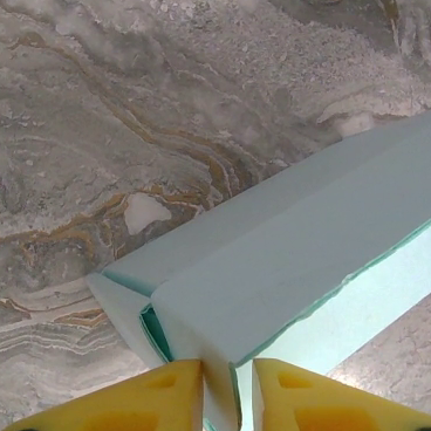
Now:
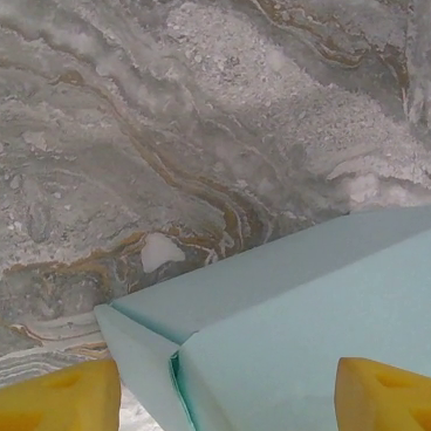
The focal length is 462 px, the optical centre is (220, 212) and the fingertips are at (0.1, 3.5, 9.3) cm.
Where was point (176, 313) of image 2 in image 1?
[153, 268]
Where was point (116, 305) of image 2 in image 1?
[105, 271]
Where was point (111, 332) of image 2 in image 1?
[102, 298]
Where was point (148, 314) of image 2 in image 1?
[130, 274]
